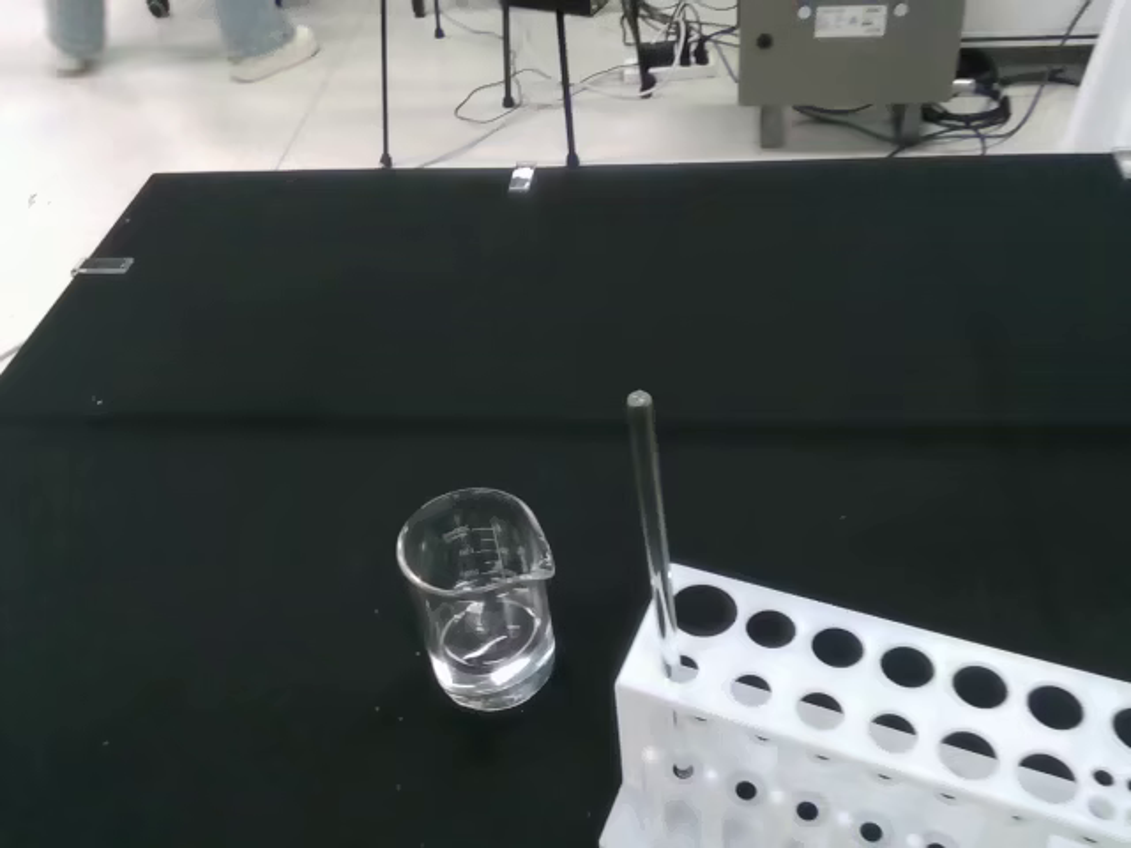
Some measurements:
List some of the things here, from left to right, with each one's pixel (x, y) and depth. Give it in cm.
1. glass beaker: [478, 564]; 56.1 cm
2. gray metal box: [792, 52]; 228.8 cm
3. white test tube rack: [797, 721]; 43.2 cm

